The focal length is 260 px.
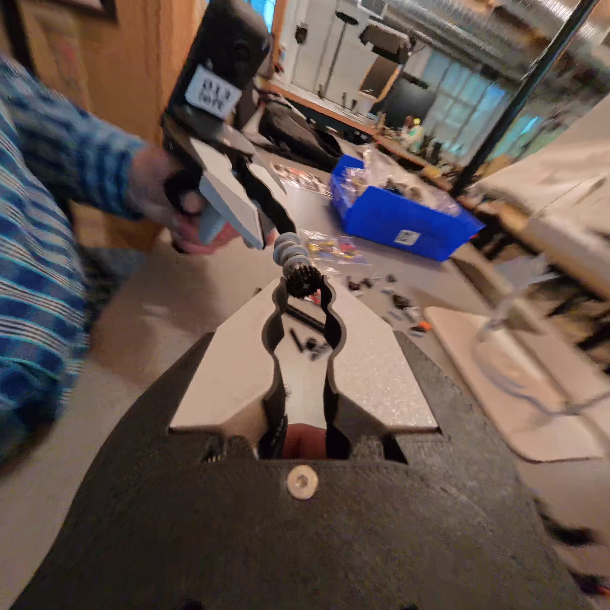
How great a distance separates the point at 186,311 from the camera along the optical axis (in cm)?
24.9

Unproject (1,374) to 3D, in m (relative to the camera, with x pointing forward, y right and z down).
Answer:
(0.110, -0.131, 0.030)

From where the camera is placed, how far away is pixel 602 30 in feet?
11.498

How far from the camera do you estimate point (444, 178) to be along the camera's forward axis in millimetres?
2799

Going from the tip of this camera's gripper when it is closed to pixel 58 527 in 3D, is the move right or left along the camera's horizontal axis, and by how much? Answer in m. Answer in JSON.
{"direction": "left", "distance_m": 0.122}

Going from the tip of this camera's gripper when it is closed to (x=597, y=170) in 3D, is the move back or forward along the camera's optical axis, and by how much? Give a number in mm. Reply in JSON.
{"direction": "forward", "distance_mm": 159}

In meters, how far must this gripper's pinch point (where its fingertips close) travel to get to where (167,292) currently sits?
0.175

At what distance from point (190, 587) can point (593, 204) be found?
1.427 feet

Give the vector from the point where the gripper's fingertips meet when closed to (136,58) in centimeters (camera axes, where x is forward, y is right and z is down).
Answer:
(36.6, -34.1, -48.5)

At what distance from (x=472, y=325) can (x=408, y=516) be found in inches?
18.17

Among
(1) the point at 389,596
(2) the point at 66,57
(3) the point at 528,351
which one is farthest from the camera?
(2) the point at 66,57

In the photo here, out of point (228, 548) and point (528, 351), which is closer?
point (228, 548)

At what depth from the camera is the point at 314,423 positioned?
21.2cm

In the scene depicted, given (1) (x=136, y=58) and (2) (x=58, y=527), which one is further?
(1) (x=136, y=58)

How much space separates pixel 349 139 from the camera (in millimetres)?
1906

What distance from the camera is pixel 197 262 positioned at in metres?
0.306

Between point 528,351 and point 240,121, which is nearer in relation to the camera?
point 528,351

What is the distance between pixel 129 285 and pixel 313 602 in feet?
0.912

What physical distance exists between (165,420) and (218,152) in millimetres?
205

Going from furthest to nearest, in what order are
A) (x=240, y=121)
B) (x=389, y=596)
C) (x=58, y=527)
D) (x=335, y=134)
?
(x=335, y=134), (x=240, y=121), (x=58, y=527), (x=389, y=596)

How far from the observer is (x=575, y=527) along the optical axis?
22.8 cm

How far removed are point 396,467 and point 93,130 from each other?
0.361 metres

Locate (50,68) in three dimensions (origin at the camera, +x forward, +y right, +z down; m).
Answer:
(1.178, -1.169, -1.087)

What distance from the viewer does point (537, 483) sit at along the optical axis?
0.813 feet

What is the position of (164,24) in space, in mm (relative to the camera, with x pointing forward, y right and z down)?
(492, -271, -539)

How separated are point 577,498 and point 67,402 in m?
0.448

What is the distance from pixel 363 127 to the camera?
171.0 cm
